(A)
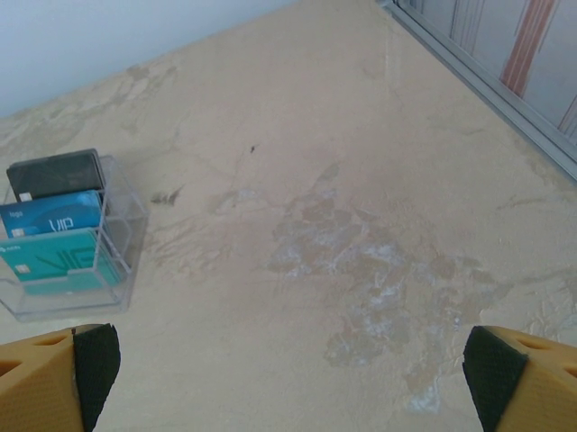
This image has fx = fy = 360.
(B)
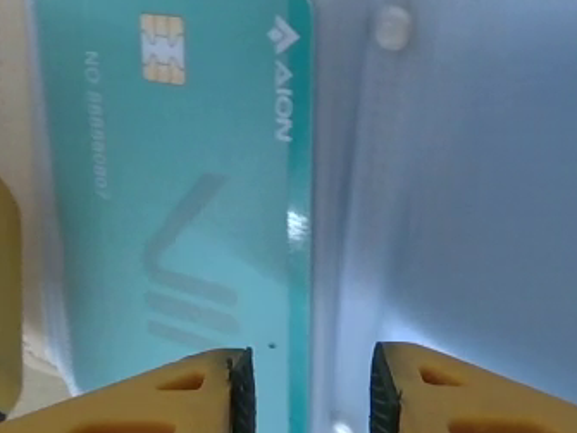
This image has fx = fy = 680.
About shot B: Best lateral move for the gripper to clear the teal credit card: right.
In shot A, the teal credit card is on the left.
